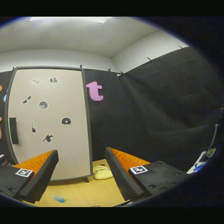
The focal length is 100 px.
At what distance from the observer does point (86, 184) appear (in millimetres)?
461

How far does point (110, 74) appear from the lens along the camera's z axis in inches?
52.68

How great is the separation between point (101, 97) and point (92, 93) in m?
0.120

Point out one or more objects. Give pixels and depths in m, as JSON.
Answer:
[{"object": "cabinet", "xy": [51, 124], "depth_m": 0.364}, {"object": "plush toy", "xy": [102, 172], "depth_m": 0.565}]

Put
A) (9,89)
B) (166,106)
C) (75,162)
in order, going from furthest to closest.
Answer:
(166,106)
(75,162)
(9,89)

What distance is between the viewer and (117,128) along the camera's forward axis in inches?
46.13

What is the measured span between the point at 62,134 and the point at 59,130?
0.024 m

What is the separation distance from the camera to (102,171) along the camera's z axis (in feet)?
1.874

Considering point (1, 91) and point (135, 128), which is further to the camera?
point (135, 128)

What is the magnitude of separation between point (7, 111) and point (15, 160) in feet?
0.835

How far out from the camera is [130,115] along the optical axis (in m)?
1.304

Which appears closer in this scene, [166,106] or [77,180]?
[77,180]

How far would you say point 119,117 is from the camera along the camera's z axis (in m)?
1.223

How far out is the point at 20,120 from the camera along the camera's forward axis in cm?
28.1

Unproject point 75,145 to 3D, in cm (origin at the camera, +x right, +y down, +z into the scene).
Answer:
(-15.7, 17.8, 41.9)

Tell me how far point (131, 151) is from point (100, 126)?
55.6 centimetres

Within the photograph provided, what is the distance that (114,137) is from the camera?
1.130 metres

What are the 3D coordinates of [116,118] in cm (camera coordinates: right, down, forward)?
(5.1, 9.2, 119.2)
